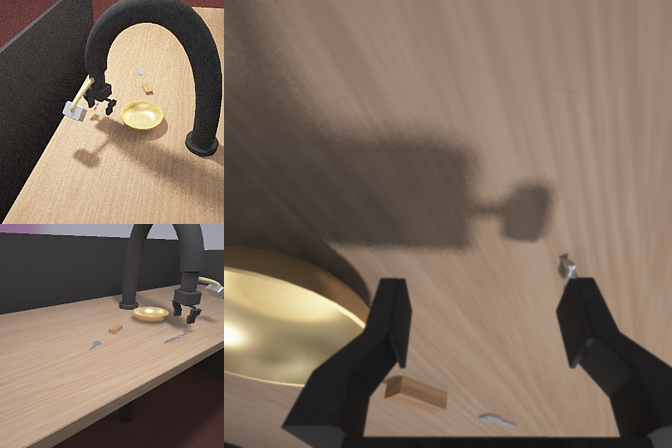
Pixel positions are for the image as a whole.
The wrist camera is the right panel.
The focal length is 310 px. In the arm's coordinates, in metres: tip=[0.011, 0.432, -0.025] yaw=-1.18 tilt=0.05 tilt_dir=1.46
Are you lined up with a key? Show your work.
Key: at (496, 418)
Spot straight below the gripper: (484, 230)
Error right in the image: about 0.028 m
Error up in the image: about -0.289 m
Image right, in the arm's axes = (cos(yaw), sin(yaw)) = (cos(-1.18), sin(-1.18)) = (0.381, -0.925)
Image up, in the arm's axes = (-sin(yaw), cos(yaw)) = (0.925, 0.381)
Move = error right * image right + error up * image up = 0.028 * (0.381, -0.925) + (-0.289) * (0.925, 0.381) = (-0.257, -0.136) m
Goal = tip + move = (0.011, 0.432) + (-0.257, -0.136) = (-0.246, 0.296) m
Length of the move = sqrt((-0.257)^2 + (-0.136)^2) = 0.291 m
Lined up (within 0.02 m)? 0.291 >= 0.02, so no
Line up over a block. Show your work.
Block: at (415, 395)
Spot straight below the gripper: (484, 230)
Error right in the image: about -0.051 m
Error up in the image: about -0.198 m
Image right, in the arm's axes = (cos(yaw), sin(yaw)) = (cos(-1.18), sin(-1.18)) = (0.381, -0.925)
Image up, in the arm's axes = (-sin(yaw), cos(yaw)) = (0.925, 0.381)
Move = error right * image right + error up * image up = -0.051 * (0.381, -0.925) + (-0.198) * (0.925, 0.381) = (-0.203, -0.028) m
Goal = tip + move = (0.011, 0.432) + (-0.203, -0.028) = (-0.192, 0.404) m
Length of the move = sqrt((-0.203)^2 + (-0.028)^2) = 0.205 m
Lined up before moving (within 0.02 m)? 0.205 >= 0.02, so no
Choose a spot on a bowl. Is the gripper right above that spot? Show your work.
Bowl: at (255, 313)
Spot straight below the gripper: (484, 230)
Error right in the image: about -0.149 m
Error up in the image: about -0.079 m
Image right, in the arm's axes = (cos(yaw), sin(yaw)) = (cos(-1.18), sin(-1.18)) = (0.381, -0.925)
Image up, in the arm's axes = (-sin(yaw), cos(yaw)) = (0.925, 0.381)
Move = error right * image right + error up * image up = -0.149 * (0.381, -0.925) + (-0.079) * (0.925, 0.381) = (-0.130, 0.108) m
Goal = tip + move = (0.011, 0.432) + (-0.130, 0.108) = (-0.119, 0.540) m
Length of the move = sqrt((-0.130)^2 + 0.108^2) = 0.169 m
Lined up (within 0.02 m)? 0.169 >= 0.02, so no
